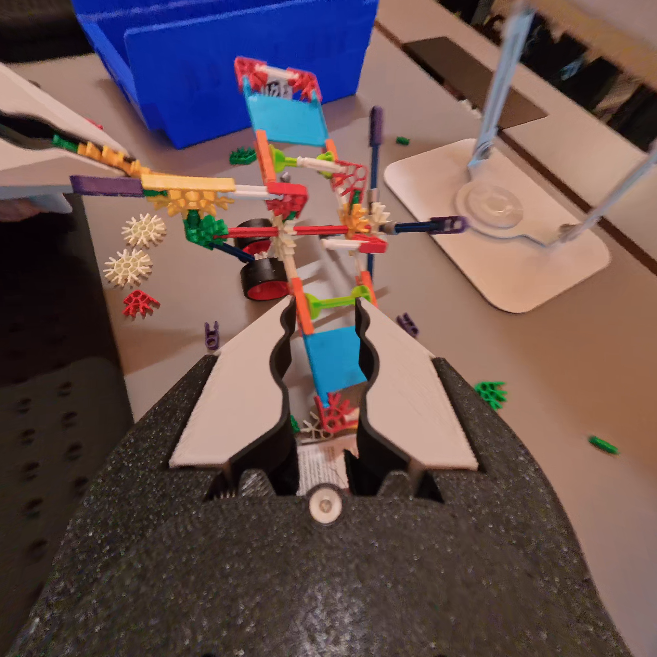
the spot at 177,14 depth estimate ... 14.4 inches
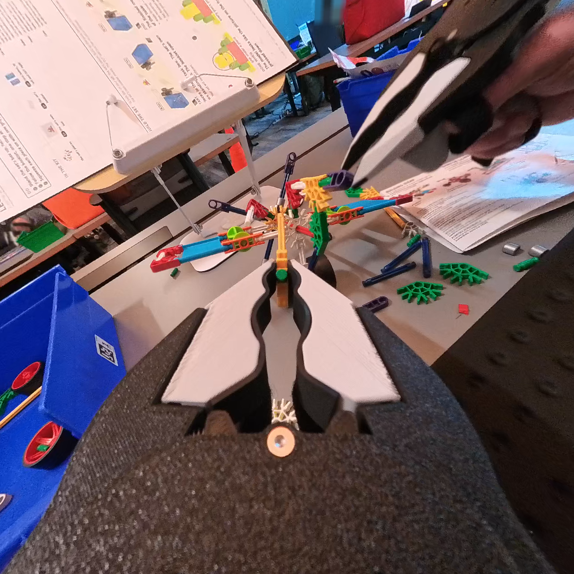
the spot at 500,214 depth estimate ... 9.0 inches
